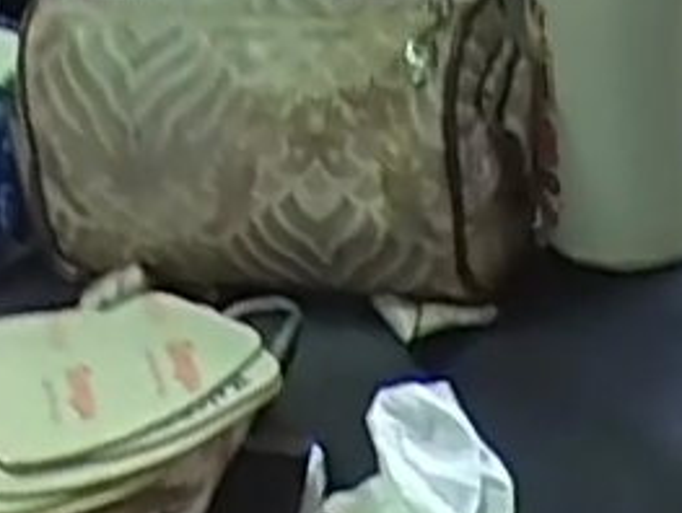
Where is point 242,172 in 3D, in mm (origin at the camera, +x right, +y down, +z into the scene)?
(-44, -38, 660)

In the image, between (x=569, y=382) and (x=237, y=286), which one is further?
(x=237, y=286)

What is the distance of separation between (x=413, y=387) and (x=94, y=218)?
19.9cm

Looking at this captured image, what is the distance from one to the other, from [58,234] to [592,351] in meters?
0.27

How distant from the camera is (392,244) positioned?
0.65m

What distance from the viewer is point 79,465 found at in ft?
1.77

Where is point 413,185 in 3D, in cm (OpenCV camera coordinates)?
(3.1, -3.0, 62.4)

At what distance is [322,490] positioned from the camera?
1.893 ft

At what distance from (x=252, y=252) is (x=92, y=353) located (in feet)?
0.37

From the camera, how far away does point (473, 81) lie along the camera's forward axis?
2.011ft

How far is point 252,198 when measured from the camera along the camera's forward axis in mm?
662

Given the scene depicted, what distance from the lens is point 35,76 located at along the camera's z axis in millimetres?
687

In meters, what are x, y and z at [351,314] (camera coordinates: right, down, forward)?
(0.005, 0.027, 0.671)

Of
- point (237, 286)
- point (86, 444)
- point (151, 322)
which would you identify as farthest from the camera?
point (237, 286)

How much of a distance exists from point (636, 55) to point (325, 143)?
0.510 ft

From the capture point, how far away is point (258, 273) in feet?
2.27

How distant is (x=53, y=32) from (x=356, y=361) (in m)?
0.21

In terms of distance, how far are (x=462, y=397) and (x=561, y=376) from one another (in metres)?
0.05

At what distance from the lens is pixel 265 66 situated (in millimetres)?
659

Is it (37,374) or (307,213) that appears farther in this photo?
(307,213)

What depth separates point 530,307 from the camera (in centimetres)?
66.8

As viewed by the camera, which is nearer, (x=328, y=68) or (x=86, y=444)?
(x=86, y=444)

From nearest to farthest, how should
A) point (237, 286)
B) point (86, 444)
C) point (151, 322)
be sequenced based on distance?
point (86, 444)
point (151, 322)
point (237, 286)
